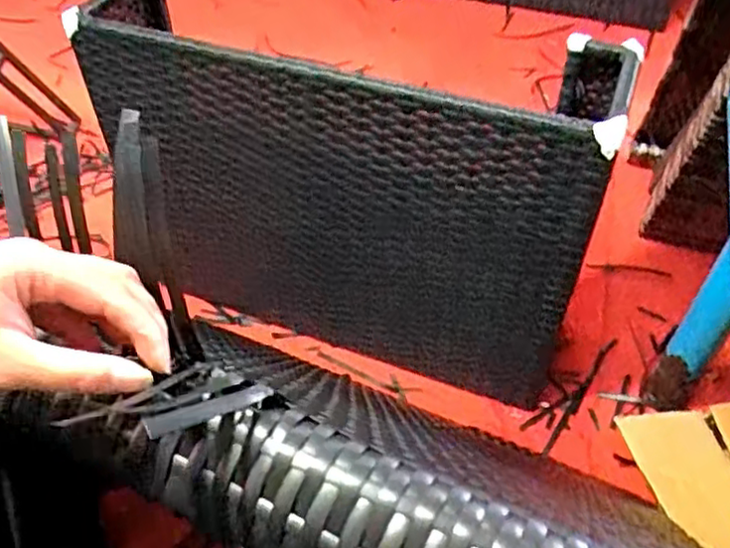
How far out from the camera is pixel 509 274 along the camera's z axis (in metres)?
0.86

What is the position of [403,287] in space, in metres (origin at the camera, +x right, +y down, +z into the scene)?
(0.056, 0.020, 0.994)

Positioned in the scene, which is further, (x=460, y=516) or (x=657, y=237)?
(x=657, y=237)

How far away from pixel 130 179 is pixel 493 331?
2.086ft

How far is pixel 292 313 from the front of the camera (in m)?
1.17

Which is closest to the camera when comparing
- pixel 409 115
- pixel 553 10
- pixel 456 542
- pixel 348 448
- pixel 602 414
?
pixel 456 542

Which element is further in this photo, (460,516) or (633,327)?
(633,327)

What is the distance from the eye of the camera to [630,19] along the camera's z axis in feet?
5.81

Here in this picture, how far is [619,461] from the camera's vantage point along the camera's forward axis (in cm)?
99.3

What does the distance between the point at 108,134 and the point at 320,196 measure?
377 millimetres

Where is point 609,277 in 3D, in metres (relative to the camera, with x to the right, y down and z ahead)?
(0.440, 0.006, 1.233)

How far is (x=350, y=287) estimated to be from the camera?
42.02 inches

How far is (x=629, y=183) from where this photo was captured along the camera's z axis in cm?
143.2

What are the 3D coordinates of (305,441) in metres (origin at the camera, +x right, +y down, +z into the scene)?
(-0.029, 0.081, 0.330)

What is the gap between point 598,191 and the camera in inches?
28.70

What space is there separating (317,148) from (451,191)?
0.18 m

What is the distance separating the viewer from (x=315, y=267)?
107.9cm

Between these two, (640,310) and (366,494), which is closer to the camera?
(366,494)

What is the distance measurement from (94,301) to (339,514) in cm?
14.8

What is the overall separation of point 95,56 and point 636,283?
0.95m

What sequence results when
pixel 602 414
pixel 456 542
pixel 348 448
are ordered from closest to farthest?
pixel 456 542, pixel 348 448, pixel 602 414

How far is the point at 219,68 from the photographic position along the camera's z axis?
2.697 feet

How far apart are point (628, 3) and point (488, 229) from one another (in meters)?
1.22
